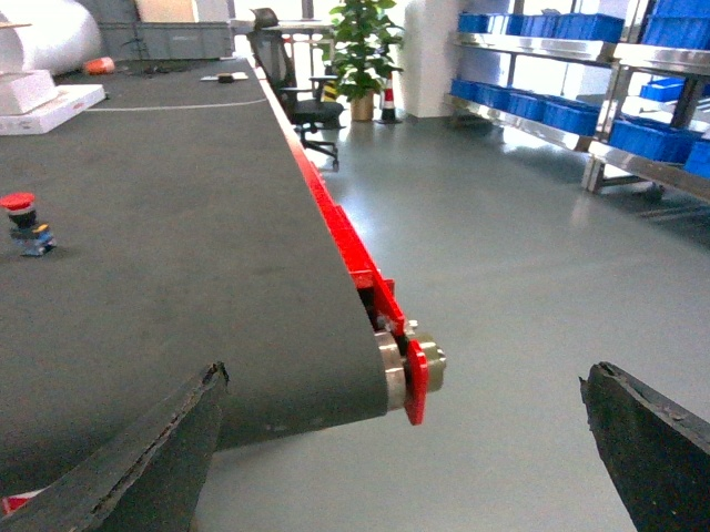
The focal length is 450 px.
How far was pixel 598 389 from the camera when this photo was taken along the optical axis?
0.096 metres

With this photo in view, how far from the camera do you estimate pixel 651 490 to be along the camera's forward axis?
8.0cm

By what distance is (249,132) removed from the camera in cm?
119.9

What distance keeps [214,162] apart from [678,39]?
2.518 m

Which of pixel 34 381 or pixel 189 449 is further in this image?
pixel 34 381

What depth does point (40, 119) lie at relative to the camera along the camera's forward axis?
116.6 cm

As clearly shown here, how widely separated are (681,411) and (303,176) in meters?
0.860

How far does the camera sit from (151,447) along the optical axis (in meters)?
0.072

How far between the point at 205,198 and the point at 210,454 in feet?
2.488

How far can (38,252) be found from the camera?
59.1 centimetres

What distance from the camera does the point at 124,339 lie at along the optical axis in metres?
0.452

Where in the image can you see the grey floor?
[510,255]

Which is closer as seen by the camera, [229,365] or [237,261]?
[229,365]

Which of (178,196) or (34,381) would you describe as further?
(178,196)

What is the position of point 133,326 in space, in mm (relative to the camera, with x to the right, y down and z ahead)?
(-243, 54, 472)

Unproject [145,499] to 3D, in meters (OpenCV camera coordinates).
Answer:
(-0.034, 0.035, 0.070)

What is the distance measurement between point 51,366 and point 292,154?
711 mm

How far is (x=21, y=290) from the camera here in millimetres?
524
